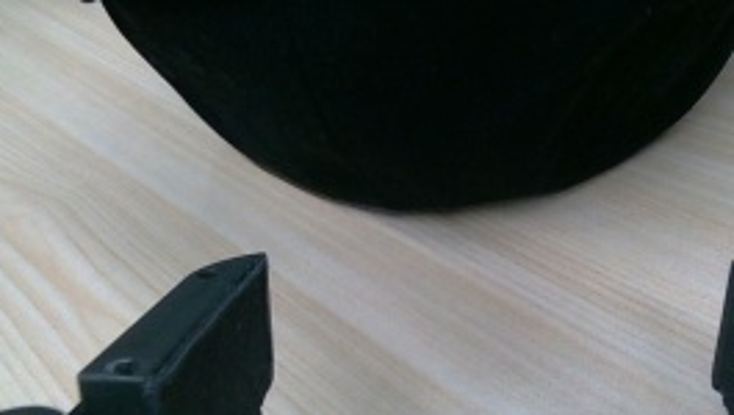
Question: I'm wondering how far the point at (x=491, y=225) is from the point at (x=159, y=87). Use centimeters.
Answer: It comes to 14.8 centimeters.

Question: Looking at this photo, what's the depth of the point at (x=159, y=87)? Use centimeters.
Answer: Roughly 24.4 centimeters.

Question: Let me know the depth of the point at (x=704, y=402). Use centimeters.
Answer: 11.7 centimeters.

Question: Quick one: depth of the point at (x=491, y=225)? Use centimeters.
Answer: Maybe 16.3 centimeters.

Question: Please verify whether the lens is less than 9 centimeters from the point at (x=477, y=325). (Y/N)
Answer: N

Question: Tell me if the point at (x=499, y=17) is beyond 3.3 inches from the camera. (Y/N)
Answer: Y

